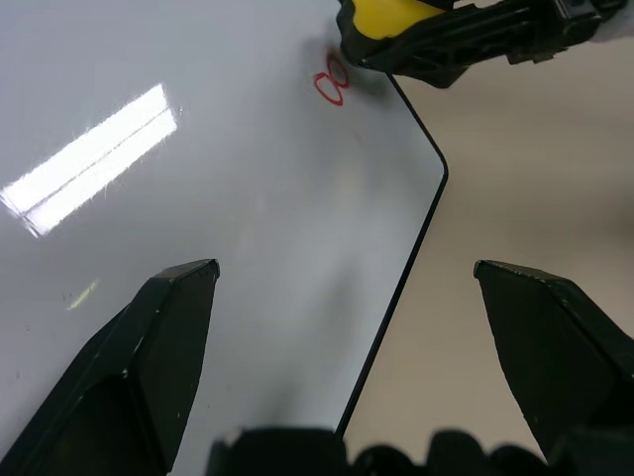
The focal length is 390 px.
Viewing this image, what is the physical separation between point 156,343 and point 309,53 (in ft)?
0.564

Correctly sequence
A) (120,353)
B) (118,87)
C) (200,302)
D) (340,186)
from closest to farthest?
(120,353) < (200,302) < (118,87) < (340,186)

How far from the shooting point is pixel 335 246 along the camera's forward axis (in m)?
0.179

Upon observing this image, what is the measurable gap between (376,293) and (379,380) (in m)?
0.040

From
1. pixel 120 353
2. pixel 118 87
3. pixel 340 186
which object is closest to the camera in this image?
pixel 120 353

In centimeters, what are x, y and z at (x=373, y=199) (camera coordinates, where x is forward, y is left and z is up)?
(20.3, -3.0, 2.1)

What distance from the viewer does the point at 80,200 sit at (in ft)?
0.365

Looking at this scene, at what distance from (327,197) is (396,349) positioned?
0.255ft

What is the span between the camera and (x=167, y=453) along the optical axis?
6.9 cm

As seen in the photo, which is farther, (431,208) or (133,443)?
(431,208)

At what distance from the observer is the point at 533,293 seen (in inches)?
3.10

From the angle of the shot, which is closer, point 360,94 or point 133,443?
point 133,443

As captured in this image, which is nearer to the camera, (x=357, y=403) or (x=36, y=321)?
(x=36, y=321)

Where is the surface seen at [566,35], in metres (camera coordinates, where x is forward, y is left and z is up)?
(0.157, -0.101, 0.083)

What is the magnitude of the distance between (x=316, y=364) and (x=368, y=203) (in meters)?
0.085

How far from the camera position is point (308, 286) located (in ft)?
0.536

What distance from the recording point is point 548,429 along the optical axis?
0.073m

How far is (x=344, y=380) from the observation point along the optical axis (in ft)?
0.539

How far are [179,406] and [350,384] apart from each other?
0.343ft

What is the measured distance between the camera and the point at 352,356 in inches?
6.71

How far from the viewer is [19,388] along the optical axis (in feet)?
0.307

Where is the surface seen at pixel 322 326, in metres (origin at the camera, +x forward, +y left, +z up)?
(0.163, -0.002, -0.036)

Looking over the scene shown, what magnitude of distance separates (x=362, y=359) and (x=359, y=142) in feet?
0.356
